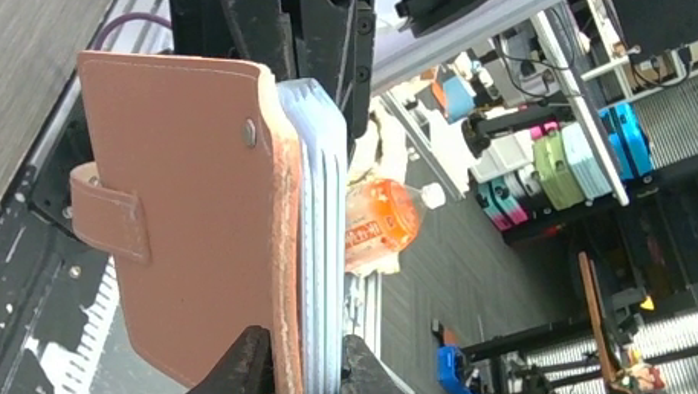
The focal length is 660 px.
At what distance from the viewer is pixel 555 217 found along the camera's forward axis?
16.411ft

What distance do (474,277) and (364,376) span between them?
4.457 m

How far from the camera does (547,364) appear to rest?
3.964 meters

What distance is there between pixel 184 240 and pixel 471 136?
1.489m

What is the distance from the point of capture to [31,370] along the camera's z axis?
0.489 m

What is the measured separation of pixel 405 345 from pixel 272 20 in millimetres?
3034

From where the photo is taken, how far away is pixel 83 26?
71.1 cm

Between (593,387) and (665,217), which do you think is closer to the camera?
(593,387)

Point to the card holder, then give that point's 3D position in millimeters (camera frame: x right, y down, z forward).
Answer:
(180, 219), at (-43, 6, 167)

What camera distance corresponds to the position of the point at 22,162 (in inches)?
22.35

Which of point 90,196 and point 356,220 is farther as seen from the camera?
point 356,220

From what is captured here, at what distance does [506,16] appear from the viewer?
0.840 meters

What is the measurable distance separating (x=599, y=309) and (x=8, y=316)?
2898mm

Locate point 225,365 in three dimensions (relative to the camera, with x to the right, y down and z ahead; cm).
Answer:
(-2.1, 2.8, 10.8)

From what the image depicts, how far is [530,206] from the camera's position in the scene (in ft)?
16.315

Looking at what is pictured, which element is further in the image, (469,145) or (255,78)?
(469,145)

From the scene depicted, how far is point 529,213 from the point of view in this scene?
499.0cm

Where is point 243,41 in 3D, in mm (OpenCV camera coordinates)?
(-32, -46, 199)
